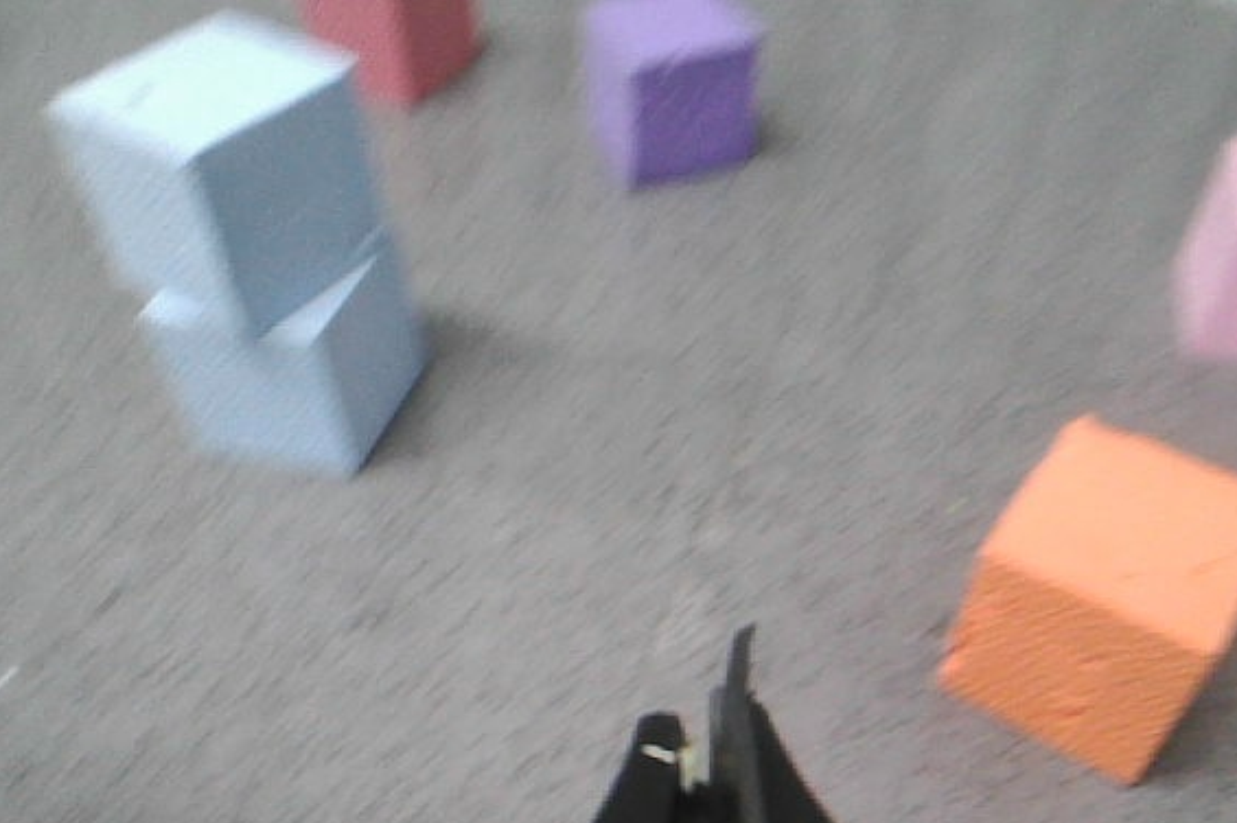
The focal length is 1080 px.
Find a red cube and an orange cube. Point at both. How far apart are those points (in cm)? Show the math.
Red cube: pixel (412, 42), depth ≈ 52.8 cm
Orange cube: pixel (1117, 572), depth ≈ 26.8 cm
Difference across the image ≈ 33.9 cm
Depth difference = 52.8 - 26.8 = 26.0 cm
Total distance = √(difference across the image² + depth difference²) = √(33.9² + 26.0²) = 42.7 cm
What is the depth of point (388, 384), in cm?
38.3
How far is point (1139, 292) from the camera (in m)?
0.445
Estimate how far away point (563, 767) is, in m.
0.297
